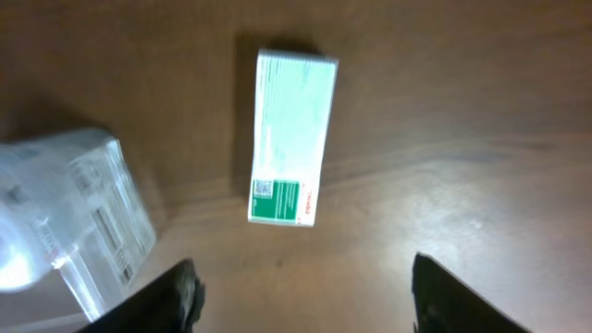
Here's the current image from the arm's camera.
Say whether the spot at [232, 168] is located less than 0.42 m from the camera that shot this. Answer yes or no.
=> yes
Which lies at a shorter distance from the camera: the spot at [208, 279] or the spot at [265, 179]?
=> the spot at [265, 179]
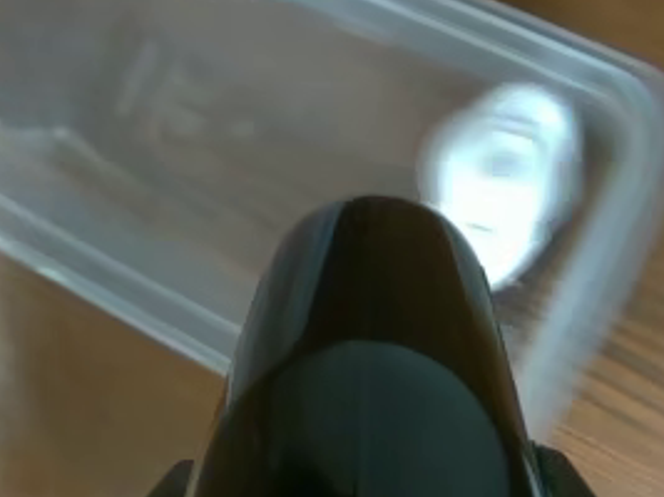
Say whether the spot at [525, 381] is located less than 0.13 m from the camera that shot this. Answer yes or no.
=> no
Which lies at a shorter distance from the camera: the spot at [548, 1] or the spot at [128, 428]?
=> the spot at [548, 1]
